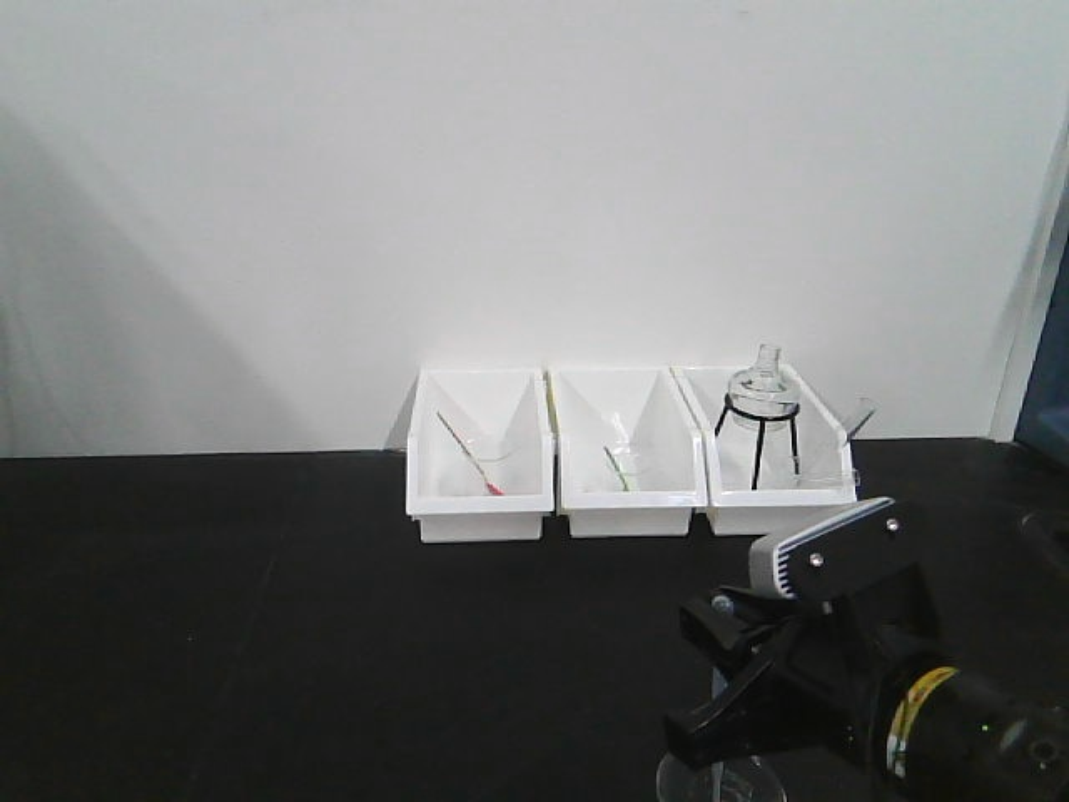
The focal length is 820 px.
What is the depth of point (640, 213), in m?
0.97
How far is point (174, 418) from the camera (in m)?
1.05
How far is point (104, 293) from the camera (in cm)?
97.6
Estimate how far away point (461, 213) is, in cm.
95.8
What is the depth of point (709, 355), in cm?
104.1
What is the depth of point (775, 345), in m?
1.04
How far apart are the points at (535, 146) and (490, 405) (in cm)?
32.0
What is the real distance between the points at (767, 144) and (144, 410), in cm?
83.0
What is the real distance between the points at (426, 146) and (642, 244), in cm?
27.5
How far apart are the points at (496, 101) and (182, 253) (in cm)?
40.8
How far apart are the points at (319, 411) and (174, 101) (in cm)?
39.1
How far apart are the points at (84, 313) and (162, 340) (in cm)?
9.1
